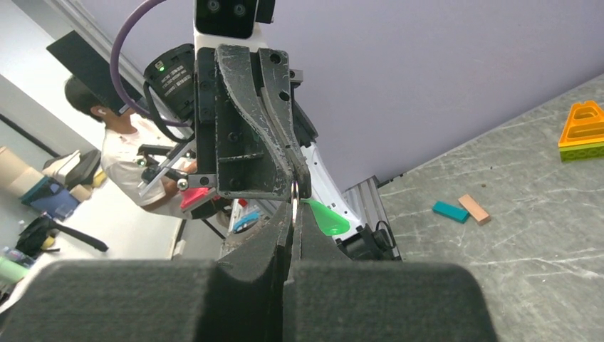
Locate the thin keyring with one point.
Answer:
(293, 196)

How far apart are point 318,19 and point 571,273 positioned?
0.640 m

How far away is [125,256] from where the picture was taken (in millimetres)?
2509

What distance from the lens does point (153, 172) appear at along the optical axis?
951 millimetres

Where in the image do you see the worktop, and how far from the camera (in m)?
(540, 235), 0.541 m

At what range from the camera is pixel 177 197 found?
4.905 ft

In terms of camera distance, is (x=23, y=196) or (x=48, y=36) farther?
(x=48, y=36)

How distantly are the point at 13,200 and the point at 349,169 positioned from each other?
265.6 centimetres

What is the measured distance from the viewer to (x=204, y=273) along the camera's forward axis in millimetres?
33

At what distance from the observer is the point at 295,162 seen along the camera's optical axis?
0.152 metres

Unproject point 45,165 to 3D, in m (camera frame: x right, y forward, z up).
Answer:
(-2.213, 2.584, 0.034)

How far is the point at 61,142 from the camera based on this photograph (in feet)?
9.079

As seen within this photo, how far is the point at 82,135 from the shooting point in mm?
2765

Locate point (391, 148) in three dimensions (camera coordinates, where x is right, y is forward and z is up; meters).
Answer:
(0.227, 0.837, 0.057)

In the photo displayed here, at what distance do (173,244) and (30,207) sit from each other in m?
1.159

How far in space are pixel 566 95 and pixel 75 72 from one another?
1.163 metres

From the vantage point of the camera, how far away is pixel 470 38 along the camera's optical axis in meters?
0.678

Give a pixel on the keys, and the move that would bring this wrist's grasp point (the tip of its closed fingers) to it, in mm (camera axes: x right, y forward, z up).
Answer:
(326, 217), offset (15, 4, -5)

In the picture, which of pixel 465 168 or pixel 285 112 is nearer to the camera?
pixel 285 112

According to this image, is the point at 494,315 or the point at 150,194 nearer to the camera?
the point at 494,315
